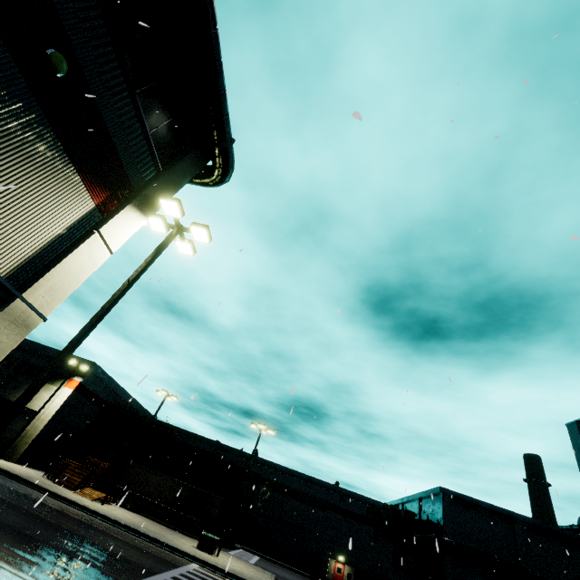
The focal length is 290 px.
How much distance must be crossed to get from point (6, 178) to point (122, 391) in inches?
1645

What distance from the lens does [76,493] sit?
2447 centimetres

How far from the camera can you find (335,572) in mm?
39250

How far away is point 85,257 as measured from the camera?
8008 millimetres

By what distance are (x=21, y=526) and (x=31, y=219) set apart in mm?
13876

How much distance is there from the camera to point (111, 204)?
8633mm

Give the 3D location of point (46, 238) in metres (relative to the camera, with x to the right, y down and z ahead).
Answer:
(-5.95, -1.25, 7.09)

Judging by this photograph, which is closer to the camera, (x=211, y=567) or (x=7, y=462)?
(x=211, y=567)

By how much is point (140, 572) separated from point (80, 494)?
17145 millimetres

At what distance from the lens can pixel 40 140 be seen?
6.44 metres

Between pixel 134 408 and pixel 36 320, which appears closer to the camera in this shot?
pixel 36 320

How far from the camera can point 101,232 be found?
8289mm

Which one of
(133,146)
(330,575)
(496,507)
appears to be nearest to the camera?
(133,146)

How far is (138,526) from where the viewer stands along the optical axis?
2134 cm

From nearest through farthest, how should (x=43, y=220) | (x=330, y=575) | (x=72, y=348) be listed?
1. (x=43, y=220)
2. (x=72, y=348)
3. (x=330, y=575)

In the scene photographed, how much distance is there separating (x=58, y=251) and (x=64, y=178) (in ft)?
5.96

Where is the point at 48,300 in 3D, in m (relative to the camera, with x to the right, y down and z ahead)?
(-6.07, 0.26, 7.29)

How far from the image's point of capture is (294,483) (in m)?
45.6

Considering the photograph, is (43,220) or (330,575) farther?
(330,575)

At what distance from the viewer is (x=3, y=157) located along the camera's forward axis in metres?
5.88

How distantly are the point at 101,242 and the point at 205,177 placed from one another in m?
6.15

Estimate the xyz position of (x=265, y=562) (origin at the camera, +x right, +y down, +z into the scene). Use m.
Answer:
(-2.94, 33.34, 35.50)

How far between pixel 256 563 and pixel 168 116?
135ft
